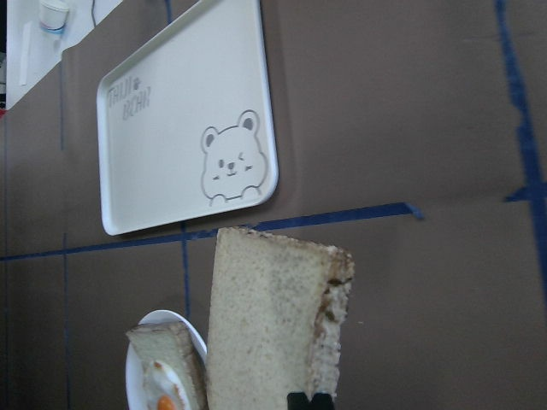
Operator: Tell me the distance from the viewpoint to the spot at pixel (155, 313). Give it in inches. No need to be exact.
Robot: 20 inches
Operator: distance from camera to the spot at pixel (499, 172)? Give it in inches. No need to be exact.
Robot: 11 inches
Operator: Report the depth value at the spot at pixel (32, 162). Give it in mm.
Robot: 951 millimetres
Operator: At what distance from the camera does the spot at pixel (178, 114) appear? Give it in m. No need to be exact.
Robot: 0.55 metres
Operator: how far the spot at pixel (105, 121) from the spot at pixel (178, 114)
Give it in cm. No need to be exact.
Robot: 22 centimetres
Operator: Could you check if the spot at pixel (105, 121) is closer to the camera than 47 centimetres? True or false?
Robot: False
